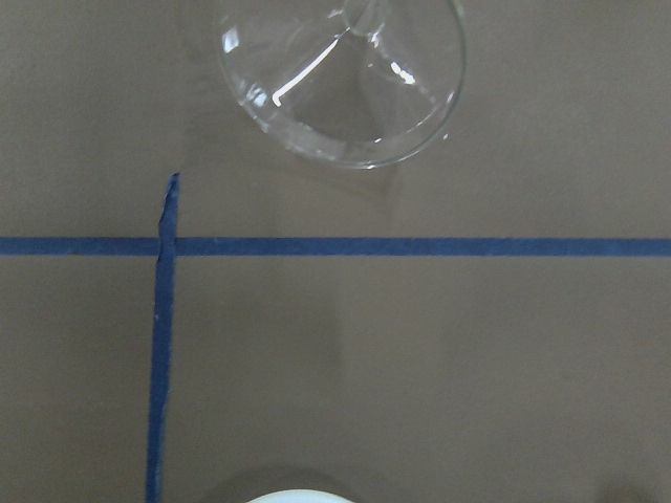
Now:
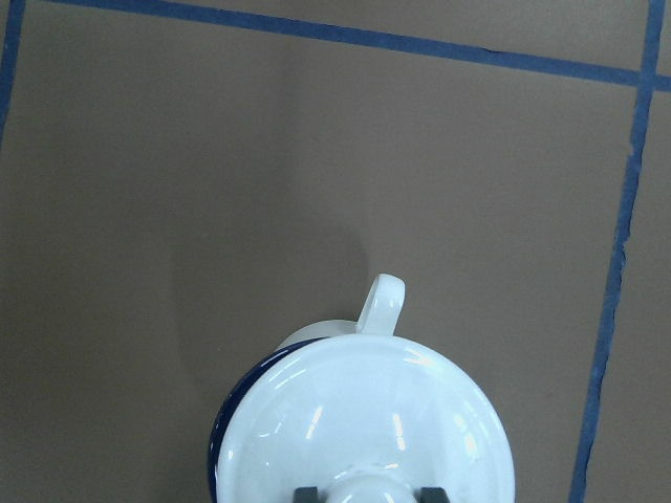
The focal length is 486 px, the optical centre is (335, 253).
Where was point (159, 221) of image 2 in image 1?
out of view
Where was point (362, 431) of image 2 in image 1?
out of view
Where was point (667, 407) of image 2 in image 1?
out of view
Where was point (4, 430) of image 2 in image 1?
out of view
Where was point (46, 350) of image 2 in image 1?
out of view
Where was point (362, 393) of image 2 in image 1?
out of view
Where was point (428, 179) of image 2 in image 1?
out of view
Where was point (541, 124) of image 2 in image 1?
out of view
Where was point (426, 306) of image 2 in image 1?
out of view
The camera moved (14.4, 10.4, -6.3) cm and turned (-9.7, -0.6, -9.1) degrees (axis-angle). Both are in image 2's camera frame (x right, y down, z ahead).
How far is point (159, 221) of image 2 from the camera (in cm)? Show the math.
Match in image 1: out of view, so can't triangulate
Estimated depth ≈ 29.2 cm
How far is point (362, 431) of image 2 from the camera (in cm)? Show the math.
Match in image 1: out of view, so can't triangulate
Estimated depth ≈ 17.0 cm
